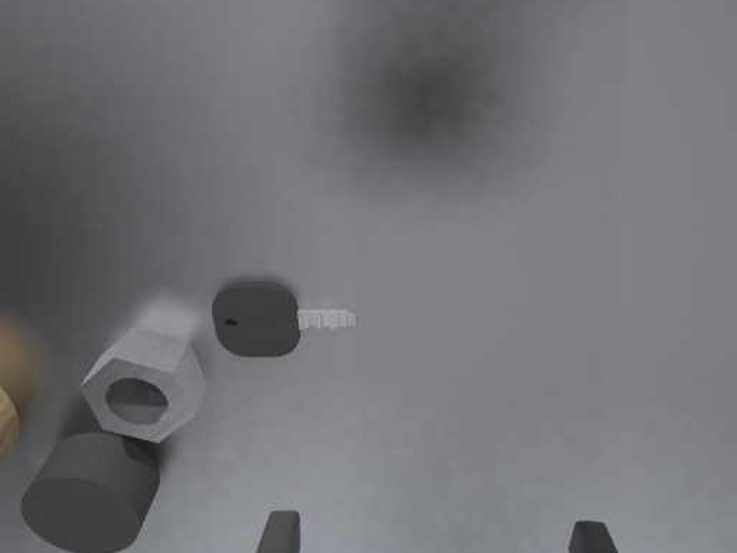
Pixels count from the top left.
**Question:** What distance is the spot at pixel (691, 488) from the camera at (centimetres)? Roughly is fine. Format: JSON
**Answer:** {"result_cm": 24}

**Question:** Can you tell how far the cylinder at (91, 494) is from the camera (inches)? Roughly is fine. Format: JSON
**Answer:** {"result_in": 9}

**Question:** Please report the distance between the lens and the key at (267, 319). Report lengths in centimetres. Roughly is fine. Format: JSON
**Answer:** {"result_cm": 21}

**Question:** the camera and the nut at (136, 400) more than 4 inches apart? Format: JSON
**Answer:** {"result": true}

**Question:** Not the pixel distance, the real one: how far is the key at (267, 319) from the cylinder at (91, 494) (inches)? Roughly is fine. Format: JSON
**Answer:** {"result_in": 4}

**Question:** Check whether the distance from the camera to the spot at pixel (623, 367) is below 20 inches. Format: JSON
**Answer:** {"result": true}

